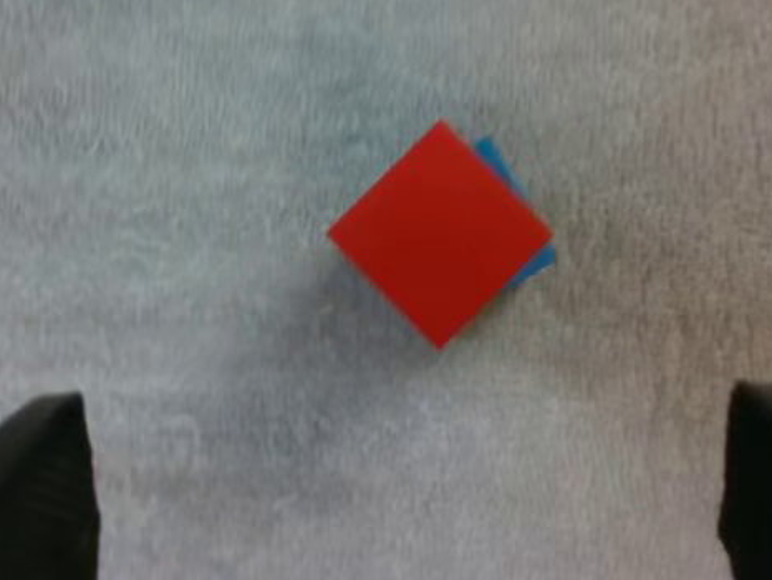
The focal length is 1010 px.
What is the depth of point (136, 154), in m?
0.309
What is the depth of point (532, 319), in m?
0.309
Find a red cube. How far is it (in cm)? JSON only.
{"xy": [439, 232], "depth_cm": 23.9}
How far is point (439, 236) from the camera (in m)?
0.239
